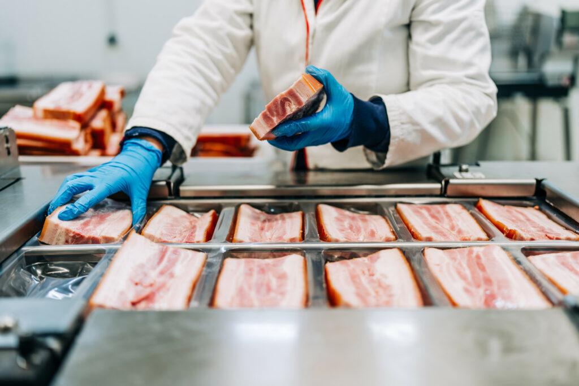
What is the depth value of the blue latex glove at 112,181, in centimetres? 92.6 centimetres
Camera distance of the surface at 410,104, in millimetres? 991 millimetres
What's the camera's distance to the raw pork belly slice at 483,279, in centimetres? 75.7 centimetres
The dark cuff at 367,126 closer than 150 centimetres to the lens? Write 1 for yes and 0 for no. 1
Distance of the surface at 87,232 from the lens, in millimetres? 856 millimetres
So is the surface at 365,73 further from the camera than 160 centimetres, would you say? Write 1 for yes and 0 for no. 0
